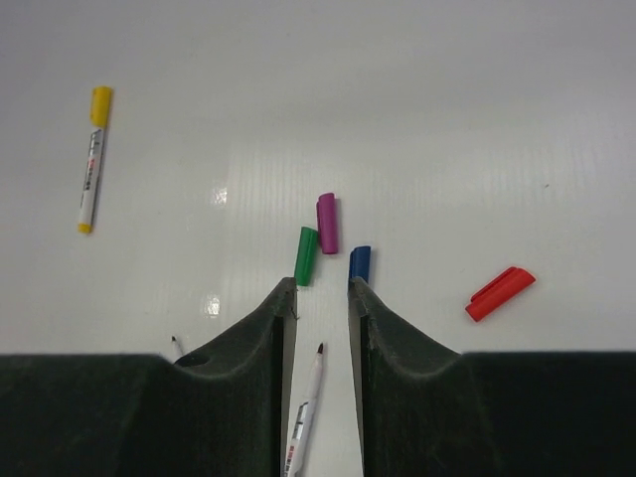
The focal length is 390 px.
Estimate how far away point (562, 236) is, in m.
0.227
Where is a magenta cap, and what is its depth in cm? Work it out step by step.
Pixel: (325, 206)
Endpoints: (325, 194), (330, 253)
Apparent size = sqrt((330 - 325)**2 + (253 - 194)**2) = 59 px
Actual size ~ 4.1 cm
Depth = focal length * actual size / apparent size = 390 * 4.1 / 59 = 27.1 cm
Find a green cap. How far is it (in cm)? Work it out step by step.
Pixel: (308, 242)
Endpoints: (301, 285), (310, 228)
Apparent size = sqrt((310 - 301)**2 + (285 - 228)**2) = 58 px
Actual size ~ 4.0 cm
Depth = focal length * actual size / apparent size = 390 * 4.0 / 58 = 26.9 cm
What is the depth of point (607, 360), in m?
0.034
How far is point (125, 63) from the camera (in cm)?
37.1
